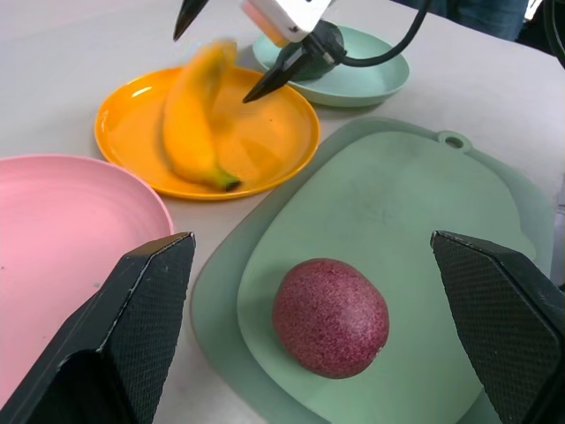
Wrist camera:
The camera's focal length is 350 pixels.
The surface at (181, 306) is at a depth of 91 millimetres.
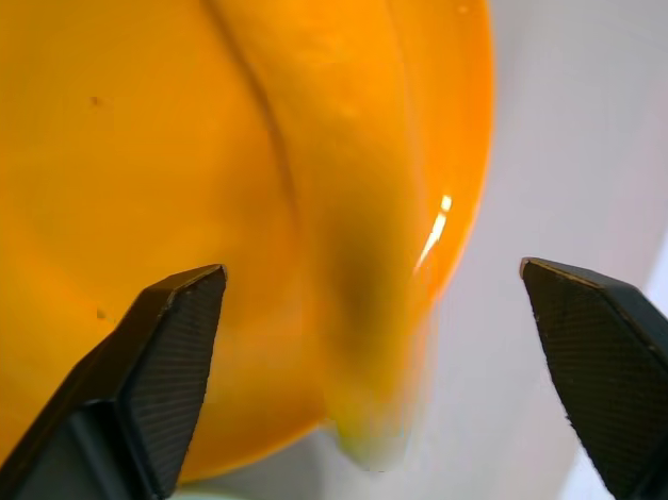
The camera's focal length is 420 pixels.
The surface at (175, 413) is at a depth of 72 millimetres.
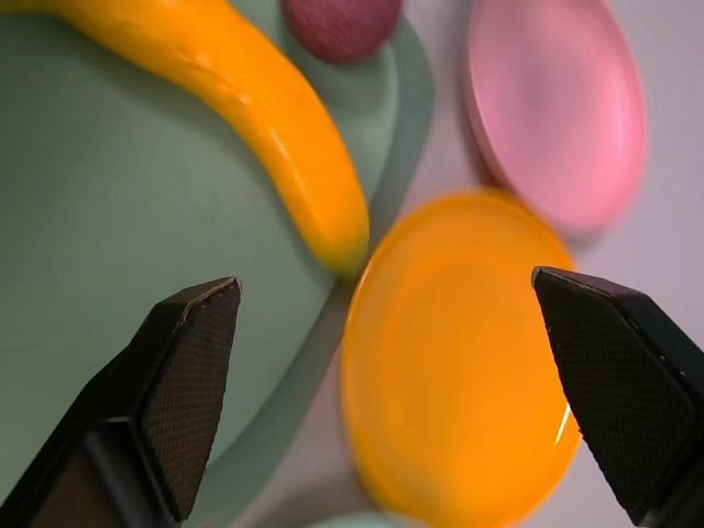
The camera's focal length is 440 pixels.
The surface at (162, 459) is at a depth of 62 millimetres.
